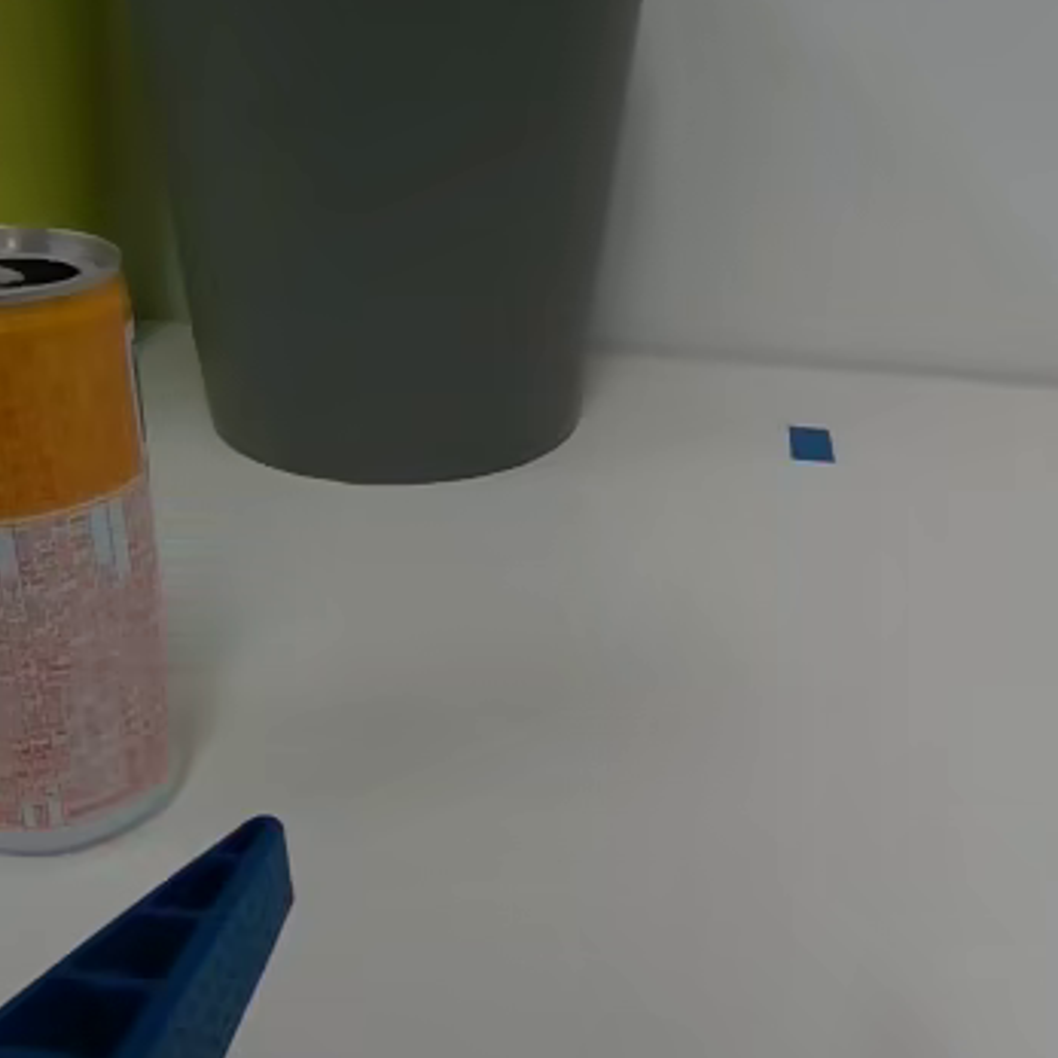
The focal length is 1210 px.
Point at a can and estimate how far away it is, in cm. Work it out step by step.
Pixel: (71, 718)
Edges: (73, 233), (73, 846)
Apparent size = 846 - 233 = 613 px
Real size ≈ 13.6 cm
Distance from the camera = focal length × real size / apparent size = 1210 × 13.6 / 613 = 26.8 cm
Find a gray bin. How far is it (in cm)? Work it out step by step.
Pixel: (385, 129)
Edges: (158, 121), (608, 179)
Apparent size = √((608 - 158)² + (179 - 121)²) = 454 px
Real size ≈ 16.2 cm
Distance from the camera = focal length × real size / apparent size = 1210 × 16.2 / 454 = 43.2 cm
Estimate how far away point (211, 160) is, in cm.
40.8
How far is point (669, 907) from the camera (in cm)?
27.6
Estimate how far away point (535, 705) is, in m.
0.34
